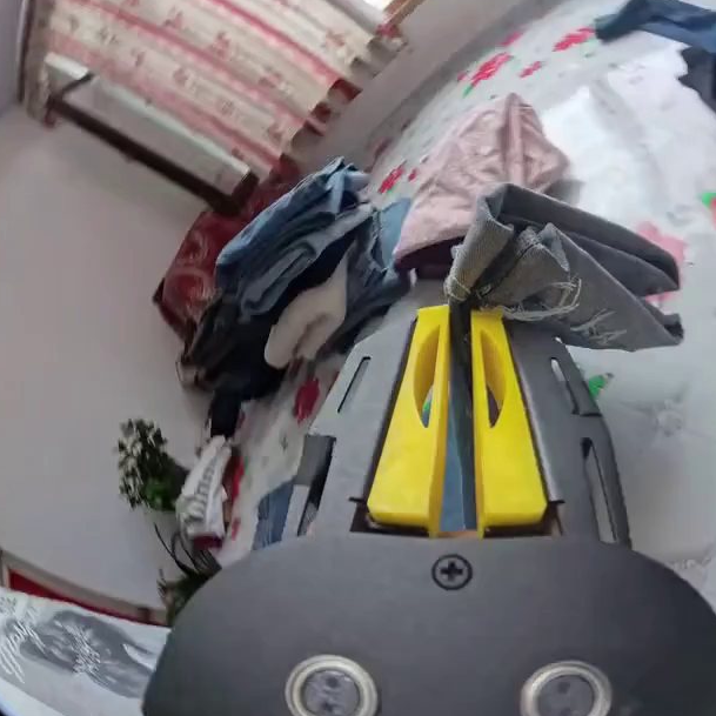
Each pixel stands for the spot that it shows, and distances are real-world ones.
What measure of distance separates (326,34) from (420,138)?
937 mm

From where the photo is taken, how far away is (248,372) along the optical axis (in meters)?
1.192

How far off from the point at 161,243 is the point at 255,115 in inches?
48.28

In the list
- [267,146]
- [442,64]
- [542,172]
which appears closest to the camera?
[542,172]

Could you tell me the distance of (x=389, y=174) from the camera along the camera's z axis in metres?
1.276

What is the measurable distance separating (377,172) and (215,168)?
4.637ft

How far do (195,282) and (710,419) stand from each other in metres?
2.190

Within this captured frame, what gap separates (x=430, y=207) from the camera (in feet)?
2.011

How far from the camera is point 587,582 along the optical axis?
0.126 ft

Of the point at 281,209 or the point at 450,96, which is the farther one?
the point at 450,96

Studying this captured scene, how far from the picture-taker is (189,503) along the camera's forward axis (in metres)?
1.232

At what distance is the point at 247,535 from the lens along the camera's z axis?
3.556 ft

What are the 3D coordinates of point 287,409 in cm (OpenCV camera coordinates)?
(-25.0, 18.0, 116.5)

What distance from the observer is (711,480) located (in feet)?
0.603

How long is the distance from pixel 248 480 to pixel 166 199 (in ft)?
7.822

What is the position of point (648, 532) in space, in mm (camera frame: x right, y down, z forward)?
(276, 193, 223)

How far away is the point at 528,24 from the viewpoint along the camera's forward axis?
2.908 feet

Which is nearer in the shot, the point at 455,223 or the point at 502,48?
the point at 455,223

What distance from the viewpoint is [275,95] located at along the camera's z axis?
1.619 meters

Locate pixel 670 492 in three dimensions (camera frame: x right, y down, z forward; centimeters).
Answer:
(30.0, 15.2, 21.8)

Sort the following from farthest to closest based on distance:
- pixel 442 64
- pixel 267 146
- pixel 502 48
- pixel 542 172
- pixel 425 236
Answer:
1. pixel 267 146
2. pixel 442 64
3. pixel 502 48
4. pixel 425 236
5. pixel 542 172

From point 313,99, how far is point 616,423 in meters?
2.175

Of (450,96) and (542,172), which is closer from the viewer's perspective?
(542,172)
